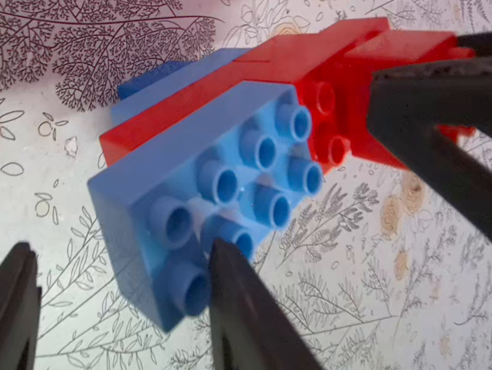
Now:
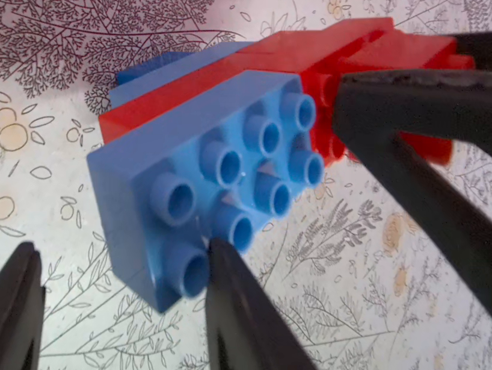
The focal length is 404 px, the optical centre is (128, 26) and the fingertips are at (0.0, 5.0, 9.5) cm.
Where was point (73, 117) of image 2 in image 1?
[44, 110]
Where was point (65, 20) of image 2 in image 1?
[31, 10]
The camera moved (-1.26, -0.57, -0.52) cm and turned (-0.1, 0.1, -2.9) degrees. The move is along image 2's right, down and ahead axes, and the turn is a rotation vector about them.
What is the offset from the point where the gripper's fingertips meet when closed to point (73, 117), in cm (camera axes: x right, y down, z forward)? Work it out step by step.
In image 1: (44, 110)
Lens distortion: small
Corrected for the turn = (44, 110) rotated by (0.1, -0.1, 2.9) degrees = (39, 105)
Parallax in x = 39 - 73 = -34 px
Pixels from centre = 39 - 128 = -89 px
Depth = (focal length * move right - pixels from centre * move ahead) / parallax = (404 * (-1.26) - (-89) * (-0.52)) / (-34) = (-509.04 - 46.28) / (-34) = -555.32 / (-34) = 16.3 cm
Right of the camera: about -2.2 cm
Down from the camera: about 3.4 cm
From the fingertips = (right, down, depth) - fingertips = (-2.2, 3.4, 16.3) - (0.0, 5.0, 9.5) = (-2.2, -1.6, 6.8) cm
Between the fingers? no
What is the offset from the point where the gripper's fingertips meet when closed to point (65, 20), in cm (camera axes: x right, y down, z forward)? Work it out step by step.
In image 1: (31, 10)
Lens distortion: small
Corrected for the turn = (31, 10) rotated by (0.1, -0.1, 2.9) degrees = (31, 4)
Parallax in x = 31 - 65 = -34 px
Pixels from centre = 31 - 128 = -97 px
Depth = (focal length * move right - pixels from centre * move ahead) / parallax = (404 * (-1.26) - (-97) * (-0.52)) / (-34) = (-509.04 - 50.44) / (-34) = -559.48 / (-34) = 16.5 cm
Right of the camera = (x - centre x) * depth / focal length = (65 - 128) * 16.5 / 404 = -2.6 cm
Down from the camera = (y - centre y) * depth / focal length = (20 - 26) * 16.5 / 404 = -0.2 cm
From the fingertips = (right, down, depth) - fingertips = (-2.6, -0.2, 16.5) - (0.0, 5.0, 9.5) = (-2.6, -5.2, 7.0) cm
Between the fingers? no
